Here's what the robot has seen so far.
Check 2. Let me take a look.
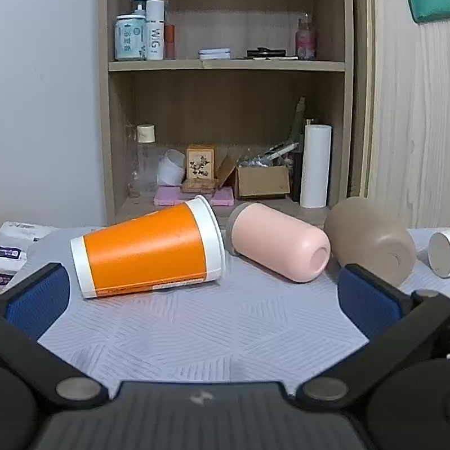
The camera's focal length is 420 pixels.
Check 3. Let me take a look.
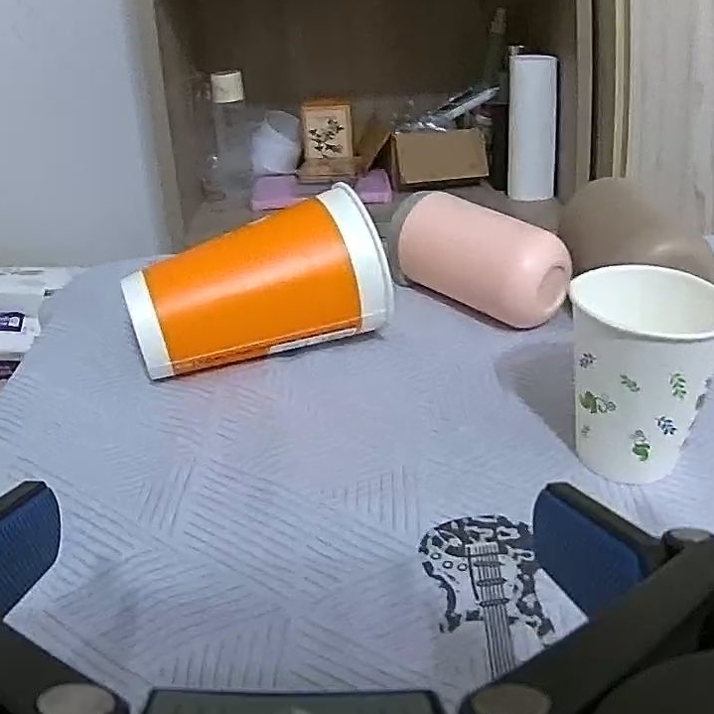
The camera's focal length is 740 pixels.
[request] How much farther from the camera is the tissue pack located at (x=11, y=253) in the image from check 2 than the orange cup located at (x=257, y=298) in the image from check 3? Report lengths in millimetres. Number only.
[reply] 573
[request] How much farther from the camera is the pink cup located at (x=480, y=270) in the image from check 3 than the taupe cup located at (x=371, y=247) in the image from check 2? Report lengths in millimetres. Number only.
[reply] 57
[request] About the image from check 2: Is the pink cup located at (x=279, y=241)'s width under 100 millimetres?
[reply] Yes.
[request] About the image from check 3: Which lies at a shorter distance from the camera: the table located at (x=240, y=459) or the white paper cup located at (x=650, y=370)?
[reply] white paper cup
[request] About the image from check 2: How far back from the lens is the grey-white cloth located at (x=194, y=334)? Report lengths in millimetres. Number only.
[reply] 341
